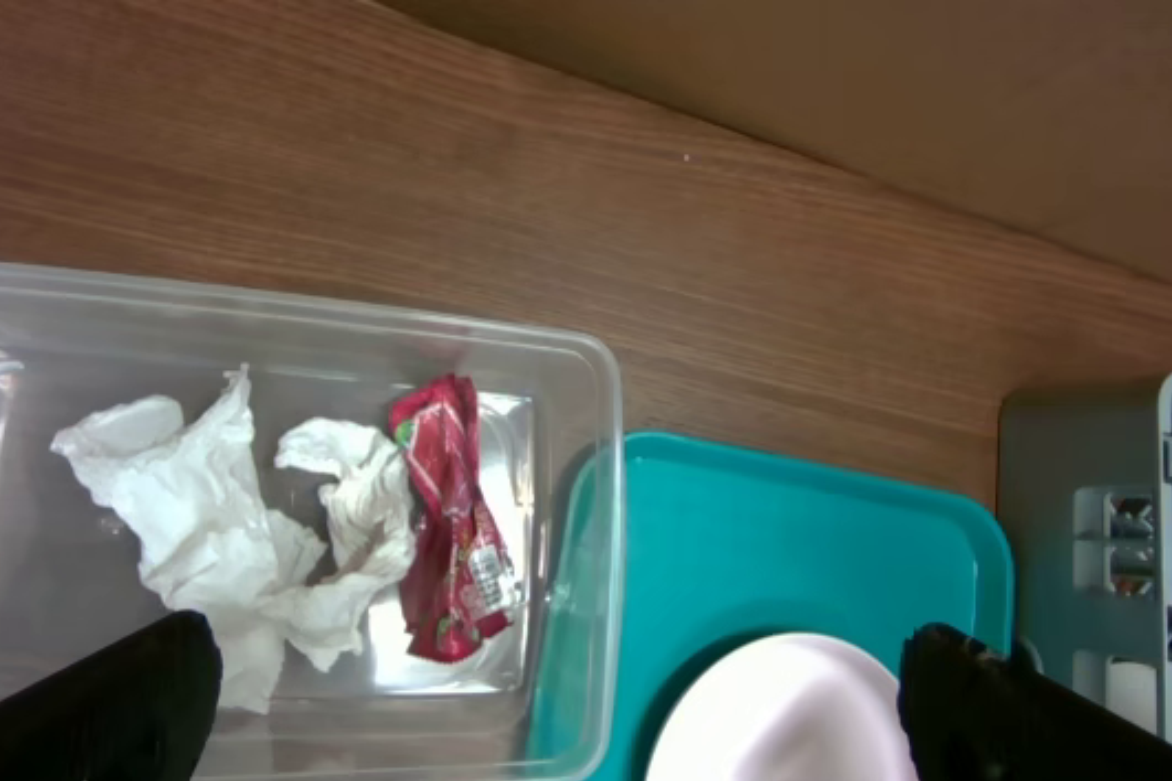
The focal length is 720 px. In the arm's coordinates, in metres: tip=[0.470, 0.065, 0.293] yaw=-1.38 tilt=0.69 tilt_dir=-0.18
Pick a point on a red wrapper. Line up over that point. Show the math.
Red wrapper: at (460, 583)
Where the gripper would land: (407, 560)
Error right in the picture ≈ 0.025 m
Error up in the picture ≈ -0.011 m
Picture right, in the arm's axes = (cos(yaw), sin(yaw)) = (cos(-1.38), sin(-1.38)) = (0.190, -0.982)
Picture up, in the arm's axes = (-sin(yaw), cos(yaw)) = (0.982, 0.190)
Move = error right × picture right + error up × picture up = 0.025 × (0.190, -0.982) + (-0.011) × (0.982, 0.190) = (-0.006, -0.027) m
New position = tip + move = (0.470, 0.065) + (-0.006, -0.027) = (0.464, 0.038) m
Distance to move = √((-0.006)² + (-0.027)²) = 0.028 m
Lined up before the move (within 0.02 m)? 0.028 ≥ 0.02, so no
